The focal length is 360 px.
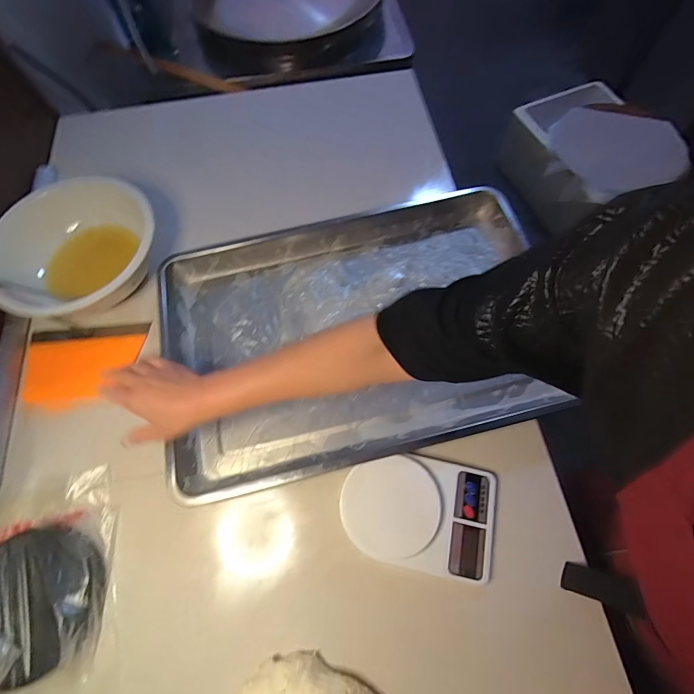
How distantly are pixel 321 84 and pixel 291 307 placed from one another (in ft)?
2.007

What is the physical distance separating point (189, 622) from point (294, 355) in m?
0.373

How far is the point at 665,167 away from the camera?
4.703ft

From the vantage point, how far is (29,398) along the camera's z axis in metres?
0.548

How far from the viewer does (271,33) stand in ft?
3.892

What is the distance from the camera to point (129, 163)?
84.7 cm

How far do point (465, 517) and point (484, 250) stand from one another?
437 mm

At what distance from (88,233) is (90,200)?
5.5 cm

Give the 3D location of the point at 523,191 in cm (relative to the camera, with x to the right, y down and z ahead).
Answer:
(78.8, -69.4, 162.1)

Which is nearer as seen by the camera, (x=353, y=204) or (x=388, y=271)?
(x=388, y=271)

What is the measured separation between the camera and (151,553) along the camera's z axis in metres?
0.486

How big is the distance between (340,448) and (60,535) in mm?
386

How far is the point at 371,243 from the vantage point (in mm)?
664

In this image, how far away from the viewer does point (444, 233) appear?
0.661 meters

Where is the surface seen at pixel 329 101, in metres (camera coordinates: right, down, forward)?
(-0.042, -0.607, 0.897)

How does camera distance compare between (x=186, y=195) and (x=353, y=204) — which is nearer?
(x=186, y=195)

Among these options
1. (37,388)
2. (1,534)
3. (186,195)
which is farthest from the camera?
(186,195)

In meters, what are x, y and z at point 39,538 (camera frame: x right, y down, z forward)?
(-0.395, 0.245, 0.466)

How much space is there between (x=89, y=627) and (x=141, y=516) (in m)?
0.125

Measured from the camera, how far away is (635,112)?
156.1cm

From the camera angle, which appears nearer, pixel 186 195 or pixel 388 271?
pixel 388 271

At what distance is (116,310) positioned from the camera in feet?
2.052

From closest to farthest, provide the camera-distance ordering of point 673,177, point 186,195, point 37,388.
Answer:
point 37,388, point 186,195, point 673,177
